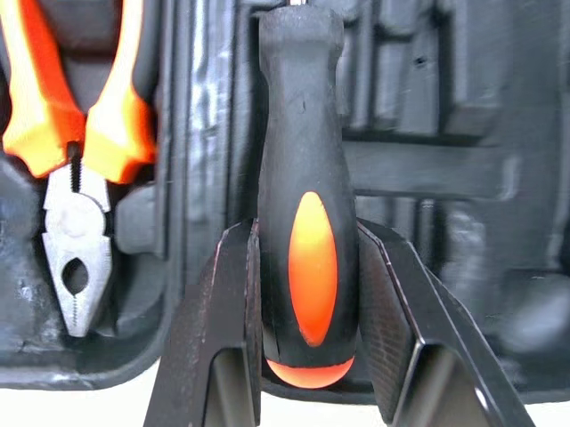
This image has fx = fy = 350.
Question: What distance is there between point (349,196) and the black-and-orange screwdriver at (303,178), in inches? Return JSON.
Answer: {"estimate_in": 0.5}

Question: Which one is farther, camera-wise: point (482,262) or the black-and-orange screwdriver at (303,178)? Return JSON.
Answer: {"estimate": "point (482,262)"}

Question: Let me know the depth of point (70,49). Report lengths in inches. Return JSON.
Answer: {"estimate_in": 4.5}

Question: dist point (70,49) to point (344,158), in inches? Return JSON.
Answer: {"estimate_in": 3.9}

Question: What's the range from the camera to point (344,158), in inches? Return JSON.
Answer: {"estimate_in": 3.3}

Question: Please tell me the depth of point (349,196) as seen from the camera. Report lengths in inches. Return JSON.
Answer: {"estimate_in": 3.2}

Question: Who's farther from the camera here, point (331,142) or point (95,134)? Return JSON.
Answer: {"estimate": "point (95,134)"}

